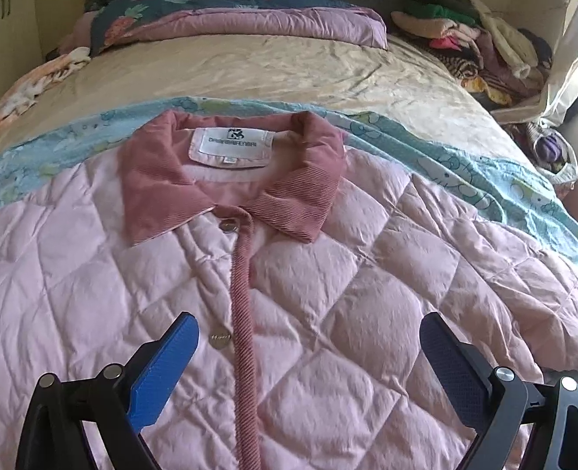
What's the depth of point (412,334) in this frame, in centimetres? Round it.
~17 centimetres

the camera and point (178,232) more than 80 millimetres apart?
Yes

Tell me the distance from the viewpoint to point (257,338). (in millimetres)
~162 millimetres

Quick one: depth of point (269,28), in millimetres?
~737 millimetres

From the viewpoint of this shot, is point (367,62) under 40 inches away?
Yes

